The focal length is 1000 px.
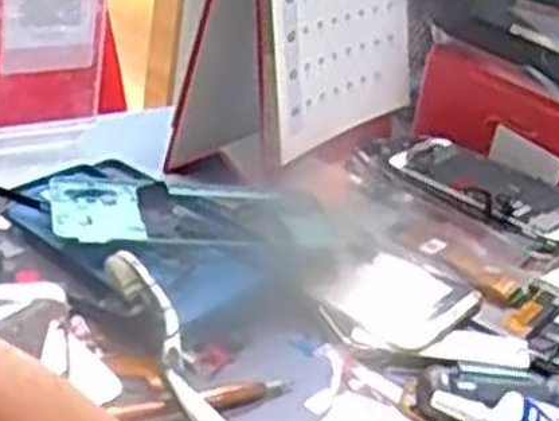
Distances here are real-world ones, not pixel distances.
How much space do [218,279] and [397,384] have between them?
113 mm

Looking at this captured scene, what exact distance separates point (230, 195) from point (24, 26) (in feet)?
0.552

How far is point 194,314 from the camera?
51.8 centimetres

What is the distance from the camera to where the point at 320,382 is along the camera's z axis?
1.630 feet

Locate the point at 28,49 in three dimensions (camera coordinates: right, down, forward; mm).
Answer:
(-160, -103, 630)

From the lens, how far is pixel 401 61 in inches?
31.61

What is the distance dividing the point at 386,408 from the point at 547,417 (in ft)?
0.242

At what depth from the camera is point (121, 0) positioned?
241.8cm

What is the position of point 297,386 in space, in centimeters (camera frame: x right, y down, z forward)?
(0.9, 8.5, 49.1)

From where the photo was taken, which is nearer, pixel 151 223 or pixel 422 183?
pixel 151 223

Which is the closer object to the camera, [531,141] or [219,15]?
[219,15]

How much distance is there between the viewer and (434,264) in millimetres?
584

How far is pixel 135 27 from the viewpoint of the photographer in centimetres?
244.6

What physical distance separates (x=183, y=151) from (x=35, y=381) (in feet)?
1.664

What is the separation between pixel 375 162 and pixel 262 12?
0.449ft

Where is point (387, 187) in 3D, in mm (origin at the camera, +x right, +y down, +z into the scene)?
(72, -15, 667)

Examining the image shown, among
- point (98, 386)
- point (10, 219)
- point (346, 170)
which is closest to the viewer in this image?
point (98, 386)

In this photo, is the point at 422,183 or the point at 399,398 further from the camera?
the point at 422,183

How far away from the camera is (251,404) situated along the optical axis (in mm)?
477

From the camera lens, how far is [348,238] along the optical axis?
58.9 cm

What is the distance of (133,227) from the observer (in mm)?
554

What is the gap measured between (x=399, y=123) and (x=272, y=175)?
239mm

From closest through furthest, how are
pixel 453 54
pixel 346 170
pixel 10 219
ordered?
pixel 10 219 < pixel 346 170 < pixel 453 54
